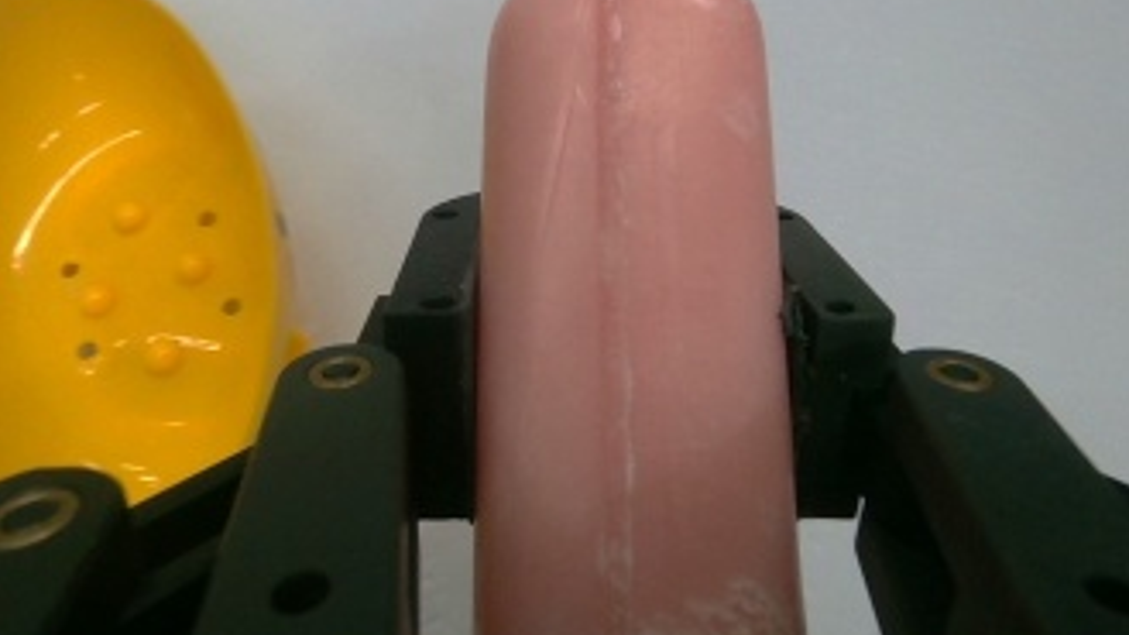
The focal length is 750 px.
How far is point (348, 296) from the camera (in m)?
0.196
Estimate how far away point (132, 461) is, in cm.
15.8
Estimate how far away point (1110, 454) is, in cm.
19.7
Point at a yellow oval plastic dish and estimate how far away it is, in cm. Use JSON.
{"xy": [80, 338], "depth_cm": 16.4}
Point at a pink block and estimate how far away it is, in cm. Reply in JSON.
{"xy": [636, 523], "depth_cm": 7.0}
